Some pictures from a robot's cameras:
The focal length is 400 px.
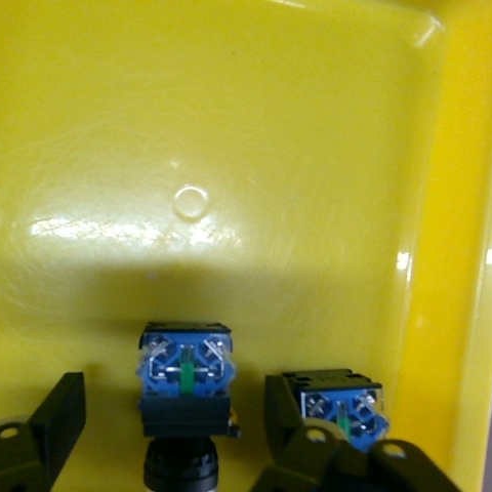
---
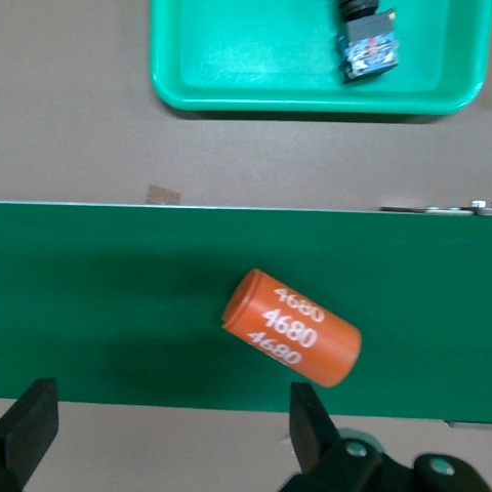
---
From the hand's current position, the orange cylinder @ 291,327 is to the right.
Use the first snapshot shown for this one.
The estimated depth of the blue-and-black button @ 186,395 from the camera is 146 mm.
